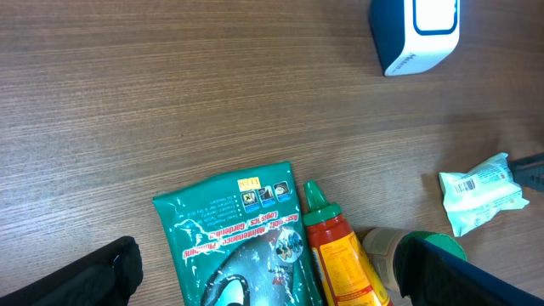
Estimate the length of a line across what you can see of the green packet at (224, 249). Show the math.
True size ≈ 12.8 cm
Edges: (174, 262), (304, 231)
Size in pixels = √((304 − 174)² + (262 − 231)²) = 134 px
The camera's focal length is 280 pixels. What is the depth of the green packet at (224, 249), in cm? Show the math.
Depth = focal length × true size ÷ size in pixels = 280 × 12.8 ÷ 134 = 26.7 cm
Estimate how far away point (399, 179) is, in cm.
35.1
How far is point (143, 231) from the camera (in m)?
0.26
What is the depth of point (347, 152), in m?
0.34
